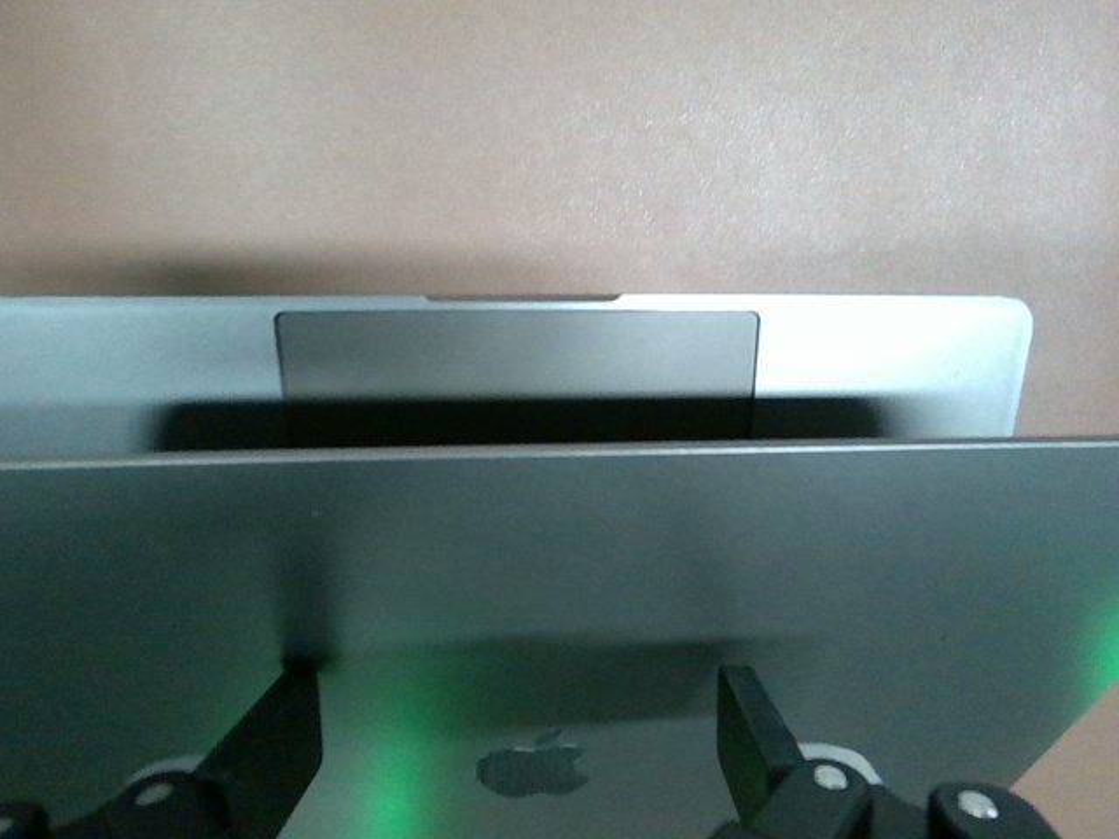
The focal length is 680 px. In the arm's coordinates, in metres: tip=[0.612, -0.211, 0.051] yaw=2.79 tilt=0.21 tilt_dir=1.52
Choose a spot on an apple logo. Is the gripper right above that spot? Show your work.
Apple logo: at (535, 768)
Spot straight below the gripper: (522, 682)
Offset right in the image ≈ 0.003 m
Offset up in the image ≈ -0.025 m
Image right, in the arm's axes = (cos(yaw), sin(yaw)) = (cos(2.79), sin(2.79)) = (-0.939, 0.344)
Image up, in the arm's axes = (-sin(yaw), cos(yaw)) = (-0.344, -0.939)
Move = offset right * image right + offset up * image up = 0.003 * (-0.939, 0.344) + (-0.025) * (-0.344, -0.939) = (0.006, 0.025) m
Target = tip + move = (0.612, -0.211) + (0.006, 0.025) = (0.618, -0.186) m
Length of the move = sqrt(0.006^2 + 0.025^2) = 0.026 m
Lined up (within 0.02 m)? 0.026 >= 0.02, so no
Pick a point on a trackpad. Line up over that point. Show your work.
Trackpad: at (518, 350)
Spot straight below the gripper: (522, 682)
Offset right in the image ≈ 0.002 m
Offset up in the image ≈ 0.072 m
Image right, in the arm's axes = (cos(yaw), sin(yaw)) = (cos(2.79), sin(2.79)) = (-0.939, 0.344)
Image up, in the arm's axes = (-sin(yaw), cos(yaw)) = (-0.344, -0.939)
Move = offset right * image right + offset up * image up = 0.002 * (-0.939, 0.344) + 0.072 * (-0.344, -0.939) = (-0.027, -0.067) m
Target = tip + move = (0.612, -0.211) + (-0.027, -0.067) = (0.585, -0.278) m
Length of the move = sqrt((-0.027)^2 + (-0.067)^2) = 0.072 m
Lined up to begin with (within 0.02 m)? 0.072 >= 0.02, so no
